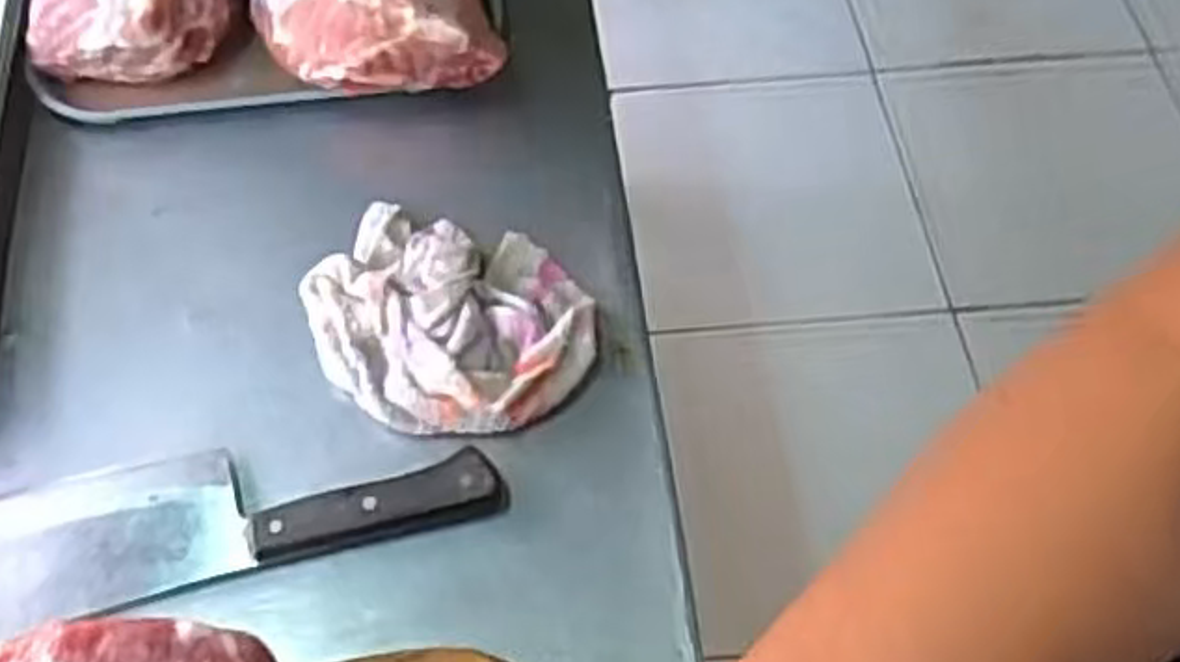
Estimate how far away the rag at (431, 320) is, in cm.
72.7
